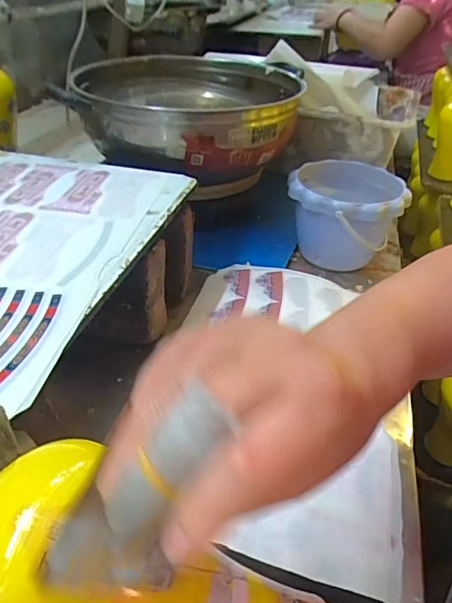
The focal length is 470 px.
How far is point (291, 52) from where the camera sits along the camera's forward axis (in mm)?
818

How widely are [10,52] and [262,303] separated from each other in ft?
2.986

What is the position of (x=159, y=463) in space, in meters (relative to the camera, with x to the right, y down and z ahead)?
(-0.022, 0.055, 0.158)

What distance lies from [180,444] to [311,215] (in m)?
0.494

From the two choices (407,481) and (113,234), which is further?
(113,234)

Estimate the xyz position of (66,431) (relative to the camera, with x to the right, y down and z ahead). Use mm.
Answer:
(-144, 117, 422)

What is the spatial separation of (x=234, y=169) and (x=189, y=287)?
18.0 cm

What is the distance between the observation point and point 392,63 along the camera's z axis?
2.509m

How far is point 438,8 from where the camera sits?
7.440ft

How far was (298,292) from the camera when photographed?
0.618 meters

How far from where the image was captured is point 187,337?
0.653 ft

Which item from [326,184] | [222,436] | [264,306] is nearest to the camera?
[222,436]

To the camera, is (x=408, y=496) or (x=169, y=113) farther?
(x=169, y=113)

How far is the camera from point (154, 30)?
115.1 centimetres

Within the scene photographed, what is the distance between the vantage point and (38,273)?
38.7cm

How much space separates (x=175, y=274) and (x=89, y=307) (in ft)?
0.704

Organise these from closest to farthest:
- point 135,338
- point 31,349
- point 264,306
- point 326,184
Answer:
point 31,349, point 135,338, point 264,306, point 326,184

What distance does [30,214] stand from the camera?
468 millimetres

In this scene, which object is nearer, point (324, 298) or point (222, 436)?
point (222, 436)

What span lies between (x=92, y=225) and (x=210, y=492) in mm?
359

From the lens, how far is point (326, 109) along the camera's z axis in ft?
2.826

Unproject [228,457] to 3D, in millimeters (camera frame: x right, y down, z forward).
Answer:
(1, 51, 153)

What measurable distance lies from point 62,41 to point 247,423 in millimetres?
1320
